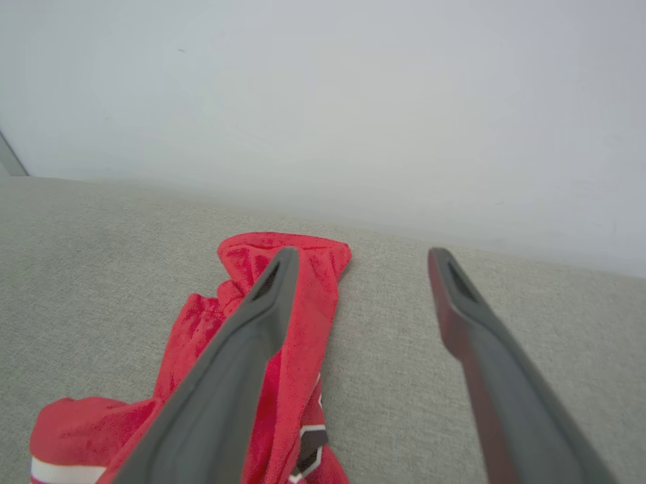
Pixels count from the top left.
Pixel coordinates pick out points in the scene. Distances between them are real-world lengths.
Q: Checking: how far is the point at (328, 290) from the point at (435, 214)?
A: About 28.6 cm
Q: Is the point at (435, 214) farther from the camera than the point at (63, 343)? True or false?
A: True
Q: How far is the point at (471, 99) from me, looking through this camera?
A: About 39.3 cm
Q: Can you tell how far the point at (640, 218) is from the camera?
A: About 40.1 cm
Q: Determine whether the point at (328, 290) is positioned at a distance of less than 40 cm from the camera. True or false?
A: True
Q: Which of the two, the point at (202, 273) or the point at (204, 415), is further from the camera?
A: The point at (202, 273)
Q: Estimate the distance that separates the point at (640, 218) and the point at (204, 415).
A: About 57.3 cm
